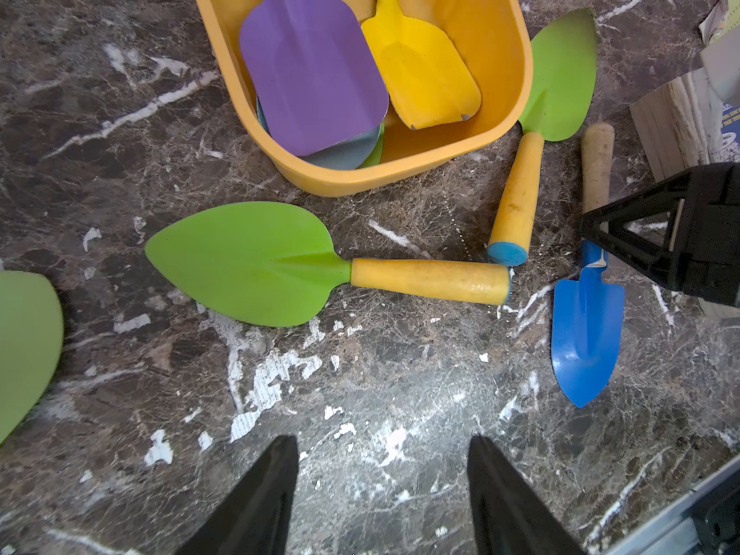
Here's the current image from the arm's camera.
(1) Which way should the gripper move sideways to back away from the bright green shovel seen at 563,45, right or left, from the camera's view?
(A) right
(B) left
Solution: B
(2) After a horizontal flip (left swapped with right), which half of the image would the bright green shovel seen at 563,45 be in, left or right?
(A) left
(B) right
Solution: A
